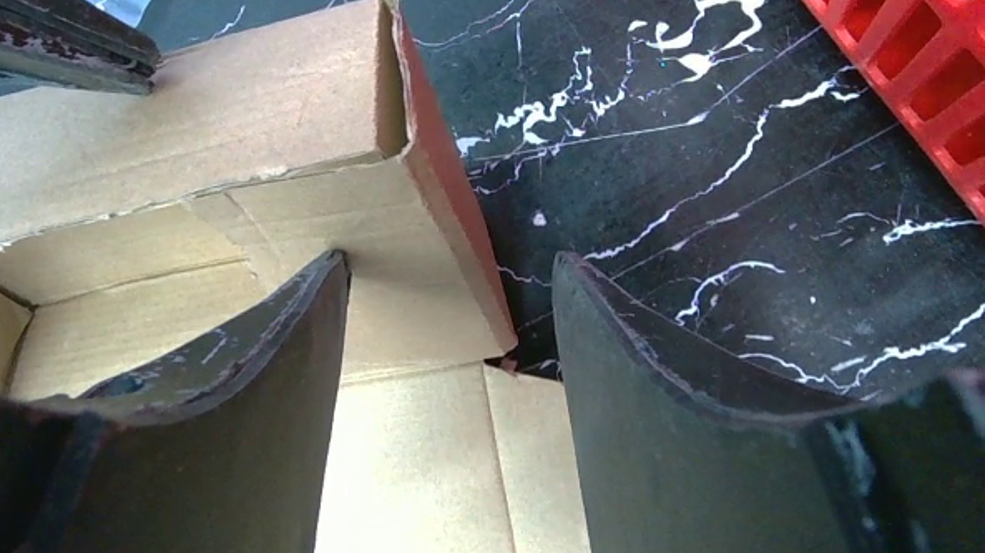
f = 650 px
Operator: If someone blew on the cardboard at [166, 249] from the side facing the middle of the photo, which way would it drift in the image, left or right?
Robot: left
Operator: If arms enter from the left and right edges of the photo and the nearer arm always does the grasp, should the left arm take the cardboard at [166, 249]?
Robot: yes
